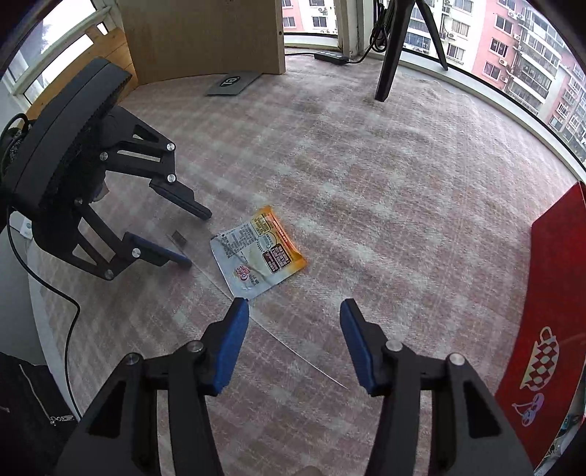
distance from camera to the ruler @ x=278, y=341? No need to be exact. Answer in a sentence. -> The depth of the ruler @ x=278, y=341 is 14 cm.
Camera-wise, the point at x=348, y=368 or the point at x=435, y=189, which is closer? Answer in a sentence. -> Looking at the point at x=348, y=368 and the point at x=435, y=189, what sits nearer the lens is the point at x=348, y=368.
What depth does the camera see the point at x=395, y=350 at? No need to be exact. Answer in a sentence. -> The point at x=395, y=350 lies at roughly 7 cm from the camera.
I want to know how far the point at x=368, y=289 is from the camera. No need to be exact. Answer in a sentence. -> The z-distance from the camera to the point at x=368, y=289 is 15 cm.
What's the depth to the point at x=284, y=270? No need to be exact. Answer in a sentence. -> The distance from the camera to the point at x=284, y=270 comes out to 16 cm.
